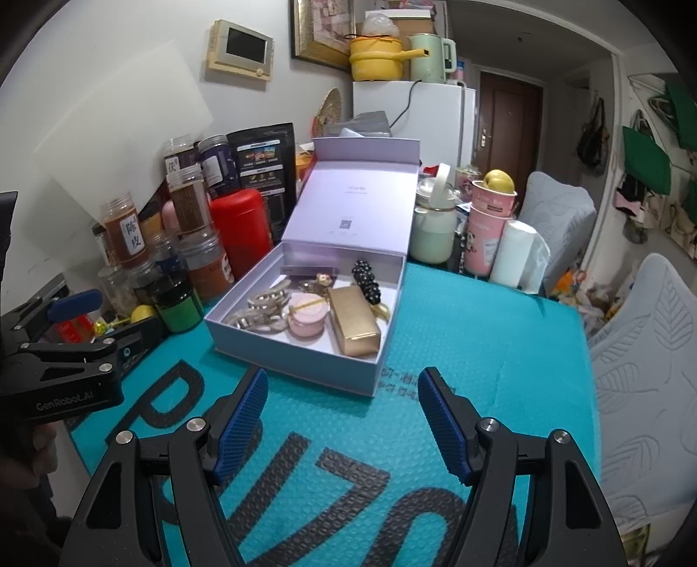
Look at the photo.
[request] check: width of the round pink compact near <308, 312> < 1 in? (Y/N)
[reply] N
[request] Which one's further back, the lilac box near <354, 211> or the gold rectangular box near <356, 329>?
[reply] lilac box
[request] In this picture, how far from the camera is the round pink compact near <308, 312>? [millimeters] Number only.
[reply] 344
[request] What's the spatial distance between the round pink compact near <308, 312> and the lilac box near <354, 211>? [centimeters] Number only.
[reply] 21.5
